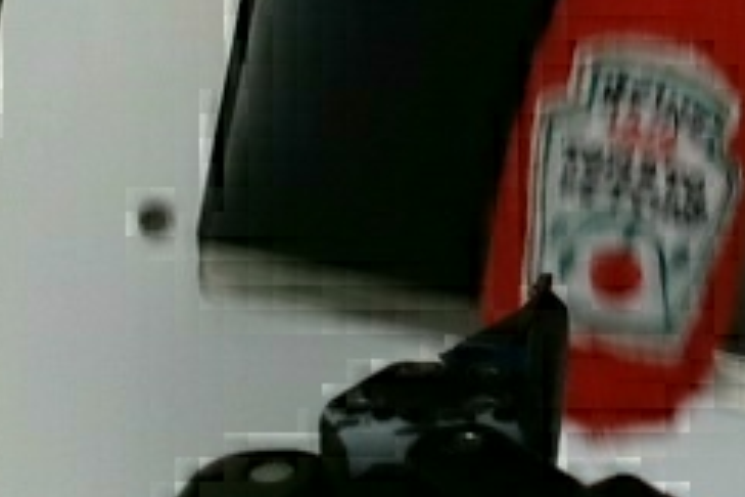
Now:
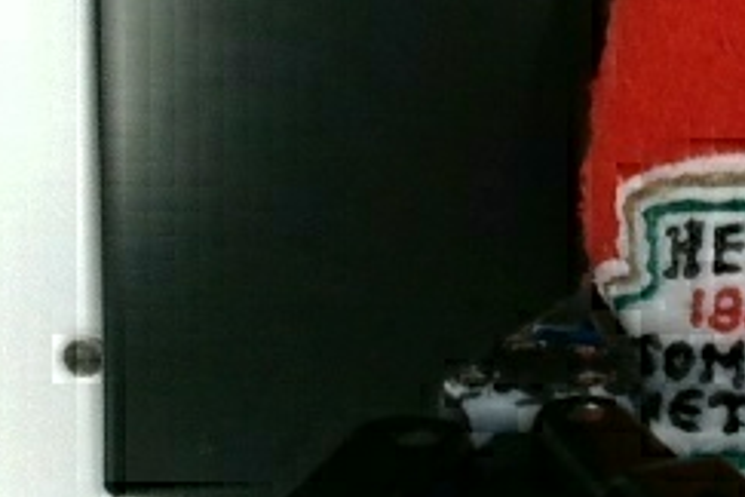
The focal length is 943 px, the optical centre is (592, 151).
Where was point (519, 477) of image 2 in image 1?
on the gripper
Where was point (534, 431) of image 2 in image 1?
on the gripper
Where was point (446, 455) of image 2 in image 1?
on the gripper
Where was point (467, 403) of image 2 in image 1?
on the gripper
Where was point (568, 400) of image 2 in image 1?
on the gripper
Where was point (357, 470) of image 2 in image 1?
on the gripper
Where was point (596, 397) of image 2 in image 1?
on the gripper
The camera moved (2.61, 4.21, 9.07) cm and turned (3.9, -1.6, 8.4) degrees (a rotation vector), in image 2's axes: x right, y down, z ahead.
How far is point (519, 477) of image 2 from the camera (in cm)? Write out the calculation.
Same point in image 1: it moves with the camera, so can't triangulate
Depth by eye ≈ 10.6 cm
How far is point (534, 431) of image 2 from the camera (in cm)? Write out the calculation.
Same point in image 1: it moves with the camera, so can't triangulate
Depth by eye ≈ 11.2 cm
